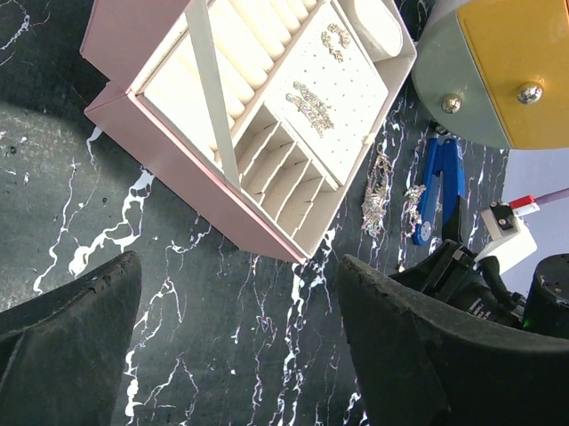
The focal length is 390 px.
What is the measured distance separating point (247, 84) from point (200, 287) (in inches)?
6.64

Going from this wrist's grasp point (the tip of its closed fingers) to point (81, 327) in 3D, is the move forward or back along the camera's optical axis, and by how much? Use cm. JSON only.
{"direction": "back", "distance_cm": 5.8}

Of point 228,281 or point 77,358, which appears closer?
point 77,358

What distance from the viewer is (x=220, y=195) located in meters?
0.247

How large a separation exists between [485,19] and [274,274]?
0.314m

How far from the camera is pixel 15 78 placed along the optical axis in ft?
0.705

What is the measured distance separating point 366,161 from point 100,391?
1.351 ft

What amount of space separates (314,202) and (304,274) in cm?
12.5

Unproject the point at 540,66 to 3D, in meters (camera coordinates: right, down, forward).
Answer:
(0.247, -0.143, 0.400)

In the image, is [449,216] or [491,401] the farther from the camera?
[449,216]

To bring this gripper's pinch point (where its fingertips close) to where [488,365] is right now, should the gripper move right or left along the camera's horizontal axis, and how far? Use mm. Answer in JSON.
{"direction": "right", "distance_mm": 49}

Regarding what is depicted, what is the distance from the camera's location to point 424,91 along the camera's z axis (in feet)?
1.600

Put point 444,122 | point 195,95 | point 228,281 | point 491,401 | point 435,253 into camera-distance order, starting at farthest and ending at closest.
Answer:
1. point 444,122
2. point 435,253
3. point 228,281
4. point 195,95
5. point 491,401

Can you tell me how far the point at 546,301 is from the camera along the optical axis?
0.284m

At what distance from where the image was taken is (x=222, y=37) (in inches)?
9.30

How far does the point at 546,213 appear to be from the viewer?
762mm

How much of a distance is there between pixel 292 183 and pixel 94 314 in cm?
19.9

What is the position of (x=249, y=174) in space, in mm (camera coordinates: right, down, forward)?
(-26, -28, 277)

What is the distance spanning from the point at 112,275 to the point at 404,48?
1.092 ft

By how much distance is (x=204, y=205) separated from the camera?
281 millimetres

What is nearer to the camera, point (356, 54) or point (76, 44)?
point (76, 44)

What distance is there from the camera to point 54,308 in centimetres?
8.4

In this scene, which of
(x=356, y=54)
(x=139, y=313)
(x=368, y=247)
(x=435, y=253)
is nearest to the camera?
(x=139, y=313)

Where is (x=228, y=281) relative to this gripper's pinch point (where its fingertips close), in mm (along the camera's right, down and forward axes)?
(-32, 42, 191)

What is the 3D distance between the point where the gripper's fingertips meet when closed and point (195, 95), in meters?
0.122

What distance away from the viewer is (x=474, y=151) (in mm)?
680

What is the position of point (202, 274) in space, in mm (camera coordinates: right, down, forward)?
(-70, 52, 320)
